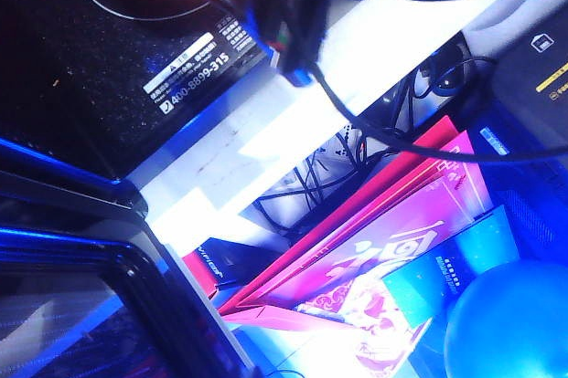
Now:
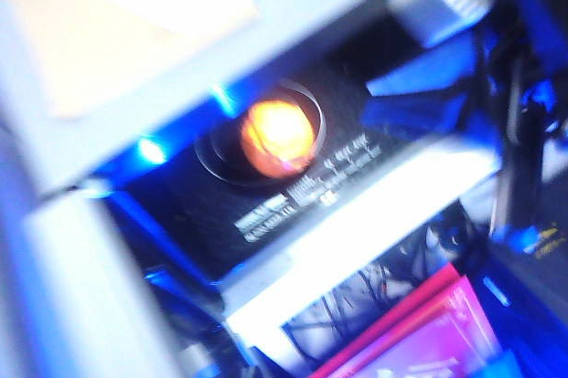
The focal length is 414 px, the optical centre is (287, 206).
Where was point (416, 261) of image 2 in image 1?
[402, 112]
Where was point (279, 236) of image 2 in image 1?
[214, 101]
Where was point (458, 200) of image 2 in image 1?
[460, 32]
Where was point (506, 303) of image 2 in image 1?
[503, 152]
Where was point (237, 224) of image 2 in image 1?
[146, 86]
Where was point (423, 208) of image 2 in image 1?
[425, 42]
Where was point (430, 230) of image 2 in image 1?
[420, 73]
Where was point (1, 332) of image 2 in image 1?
out of view
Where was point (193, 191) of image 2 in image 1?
[73, 36]
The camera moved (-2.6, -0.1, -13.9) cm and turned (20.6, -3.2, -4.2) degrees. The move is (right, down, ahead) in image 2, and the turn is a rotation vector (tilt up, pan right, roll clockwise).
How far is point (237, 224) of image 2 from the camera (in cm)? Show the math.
In image 1: (146, 86)
Lens distortion: small
Corrected for the turn = (146, 86) rotated by (-20.6, 3.2, 4.2) degrees = (180, 230)
Parallax in x = 180 - 237 = -57 px
Pixels from centre = 180 - 287 = -107 px
Depth = (focal length * move right - pixels from centre * move ahead) / parallax = (414 * (-2.6) - (-107) * (-13.9)) / (-57) = (-1076.4 - 1487.3) / (-57) = -2563.7 / (-57) = 45.0 cm
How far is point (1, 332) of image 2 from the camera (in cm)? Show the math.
In image 1: out of view, so can't triangulate
Estimated depth: about 38.2 cm
